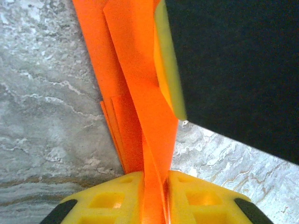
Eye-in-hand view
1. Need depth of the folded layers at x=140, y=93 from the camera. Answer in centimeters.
Somewhere near 8 cm.
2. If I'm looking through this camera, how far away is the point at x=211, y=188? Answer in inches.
3 in.
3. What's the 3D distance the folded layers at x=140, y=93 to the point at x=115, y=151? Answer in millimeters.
Best guess: 30 mm.
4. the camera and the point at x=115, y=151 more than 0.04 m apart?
Yes.
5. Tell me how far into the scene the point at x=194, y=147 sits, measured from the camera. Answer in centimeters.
12 cm from the camera.
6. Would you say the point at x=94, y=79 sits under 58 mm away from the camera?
No.
